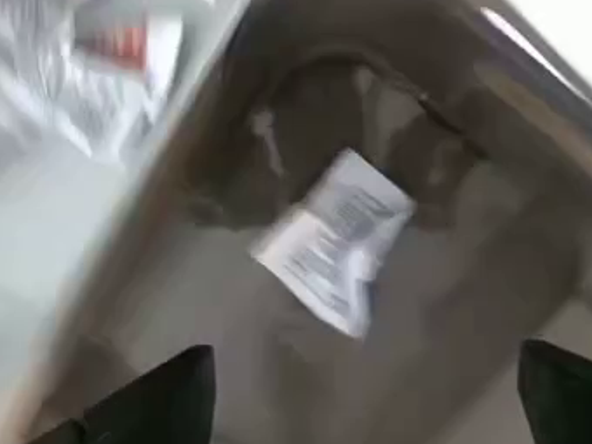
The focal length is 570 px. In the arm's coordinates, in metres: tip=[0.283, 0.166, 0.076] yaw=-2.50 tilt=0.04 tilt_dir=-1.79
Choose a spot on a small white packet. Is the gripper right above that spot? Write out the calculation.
Small white packet: at (324, 248)
Spot straight below the gripper: (335, 246)
Error right in the image ≈ -0.004 m
Error up in the image ≈ 0.000 m
Image right, in the arm's axes = (cos(yaw), sin(yaw)) = (cos(-2.50), sin(-2.50)) = (-0.801, -0.598)
Image up, in the arm's axes = (-sin(yaw), cos(yaw)) = (0.598, -0.801)
Move = error right × image right + error up × image up = -0.004 × (-0.801, -0.598) + 0.000 × (0.598, -0.801) = (0.003, 0.002) m
Goal = tip + move = (0.283, 0.166) + (0.003, 0.002) = (0.286, 0.168) m
Distance to move = √(0.003² + 0.002²) = 0.004 m
Lined up (within 0.02 m)? 0.004 < 0.02, so yes
